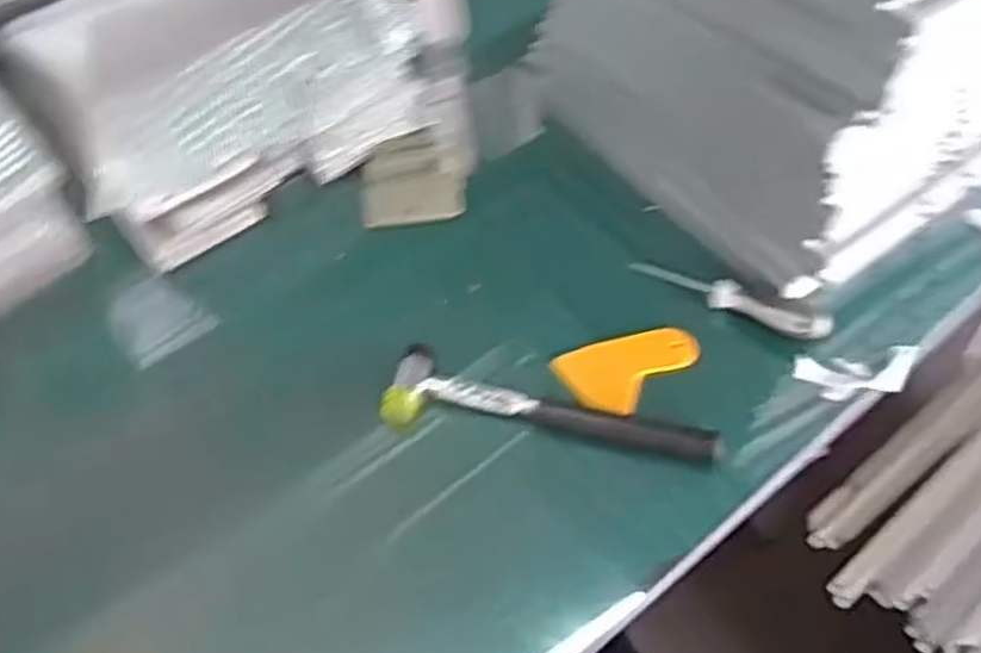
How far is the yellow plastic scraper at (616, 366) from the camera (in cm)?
69.2
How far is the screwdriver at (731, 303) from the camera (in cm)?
71.9
